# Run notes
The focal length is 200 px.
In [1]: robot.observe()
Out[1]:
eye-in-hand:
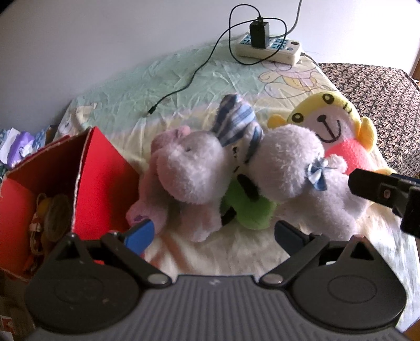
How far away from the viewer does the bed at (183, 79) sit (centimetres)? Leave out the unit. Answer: 42.7
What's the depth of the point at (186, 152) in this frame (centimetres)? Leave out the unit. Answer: 18.1
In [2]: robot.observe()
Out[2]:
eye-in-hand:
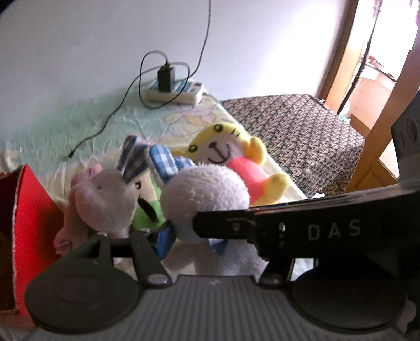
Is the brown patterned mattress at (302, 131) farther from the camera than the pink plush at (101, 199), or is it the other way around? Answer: brown patterned mattress
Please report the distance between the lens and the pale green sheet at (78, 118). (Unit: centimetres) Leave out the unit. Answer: 44.2
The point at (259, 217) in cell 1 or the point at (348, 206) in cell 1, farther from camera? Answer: point at (259, 217) in cell 1
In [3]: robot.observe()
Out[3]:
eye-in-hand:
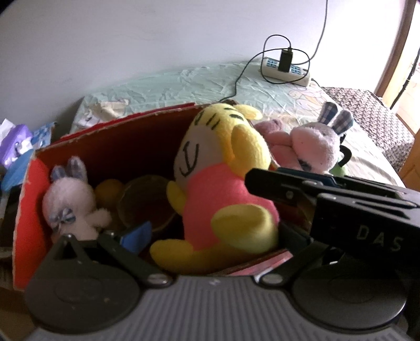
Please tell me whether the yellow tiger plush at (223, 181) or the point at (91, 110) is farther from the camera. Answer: point at (91, 110)
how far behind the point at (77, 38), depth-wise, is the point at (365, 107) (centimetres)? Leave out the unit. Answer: 40.9
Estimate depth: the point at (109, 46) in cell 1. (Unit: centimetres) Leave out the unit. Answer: 42.6
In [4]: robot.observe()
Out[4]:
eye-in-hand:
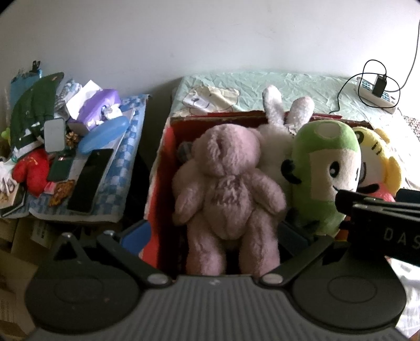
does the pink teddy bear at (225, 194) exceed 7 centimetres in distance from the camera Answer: Yes.
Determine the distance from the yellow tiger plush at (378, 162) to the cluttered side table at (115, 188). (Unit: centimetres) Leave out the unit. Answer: 42.9
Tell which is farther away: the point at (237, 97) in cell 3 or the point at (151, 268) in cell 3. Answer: point at (237, 97) in cell 3
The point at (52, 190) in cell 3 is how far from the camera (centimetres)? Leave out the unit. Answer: 17.0
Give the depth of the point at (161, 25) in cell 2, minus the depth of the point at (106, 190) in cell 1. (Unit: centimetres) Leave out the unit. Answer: 24.4
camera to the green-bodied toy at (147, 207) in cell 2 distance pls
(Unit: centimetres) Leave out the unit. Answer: 20.8
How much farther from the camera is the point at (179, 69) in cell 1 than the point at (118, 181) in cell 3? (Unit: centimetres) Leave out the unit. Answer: 20.4
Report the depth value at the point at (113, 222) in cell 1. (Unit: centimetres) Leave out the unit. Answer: 21.1
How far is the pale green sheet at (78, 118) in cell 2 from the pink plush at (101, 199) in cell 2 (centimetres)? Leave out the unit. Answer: 42.7
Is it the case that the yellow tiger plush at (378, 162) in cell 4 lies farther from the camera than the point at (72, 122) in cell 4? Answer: No.
